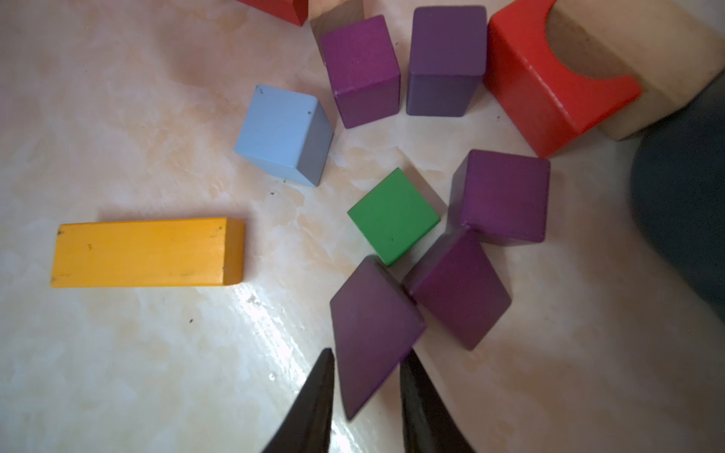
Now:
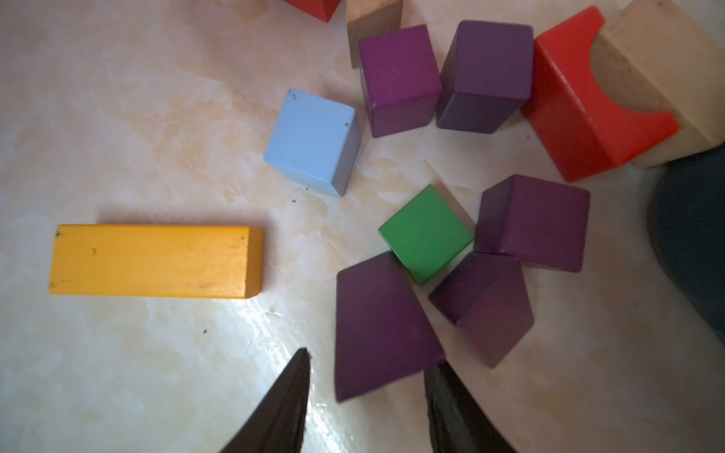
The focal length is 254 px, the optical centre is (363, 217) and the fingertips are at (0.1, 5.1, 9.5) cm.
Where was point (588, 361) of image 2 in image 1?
[570, 341]
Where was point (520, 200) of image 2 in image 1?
[477, 173]
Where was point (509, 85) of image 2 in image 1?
[465, 63]
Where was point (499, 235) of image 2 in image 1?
[461, 210]
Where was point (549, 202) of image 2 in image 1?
[508, 173]
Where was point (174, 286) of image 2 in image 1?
[159, 275]
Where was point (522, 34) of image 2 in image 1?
[476, 14]
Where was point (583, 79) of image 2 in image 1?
[539, 51]
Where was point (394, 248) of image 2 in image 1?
[362, 231]
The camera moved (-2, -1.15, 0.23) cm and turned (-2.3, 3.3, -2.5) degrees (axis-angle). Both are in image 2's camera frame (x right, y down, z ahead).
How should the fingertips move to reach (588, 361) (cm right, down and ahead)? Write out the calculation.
In image 1: (570, 341)
Lens distortion: small
With the camera's turn undone = (570, 341) rotated by (2.3, -3.3, 2.5) degrees = (538, 332)
Shift in x = 538 - 588 = -50 px
Pixels from centre = 538 - 363 = 175 px
Depth = (focal length · move right - pixels from centre · move ahead) / shift = (254 · (-2) - 175 · 0.23) / (-50) = (-508 - 40.25) / (-50) = -548.25 / (-50) = 11.0 cm
Right of the camera ≈ 9.7 cm
Down from the camera ≈ 5.8 cm
Offset = (right, down, depth) - fingertips = (9.7, 5.8, 11.0) - (0.1, 5.1, 9.5) = (9.6, 0.7, 1.5) cm
If I closed now, would that point be between the fingertips? no
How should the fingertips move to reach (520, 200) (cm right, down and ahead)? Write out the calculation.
In image 1: (477, 173)
Lens distortion: small
With the camera's turn undone = (477, 173) rotated by (2.3, -3.3, 2.5) degrees = (463, 168)
Shift in x = 463 - 520 = -57 px
Pixels from centre = 463 - 363 = 100 px
Depth = (focal length · move right - pixels from centre · move ahead) / shift = (254 · (-2) - 100 · 0.23) / (-57) = (-508 - 23) / (-57) = -531 / (-57) = 9.3 cm
Right of the camera = (x - centre x) · depth / focal length = (520 - 363) · 9.3 / 254 = 5.7 cm
Down from the camera = (y - centre y) · depth / focal length = (200 - 217) · 9.3 / 254 = -0.6 cm
Offset = (right, down, depth) - fingertips = (5.7, -0.6, 9.3) - (0.1, 5.1, 9.5) = (5.6, -5.7, -0.2) cm
If I closed now, would that point be between the fingertips? no
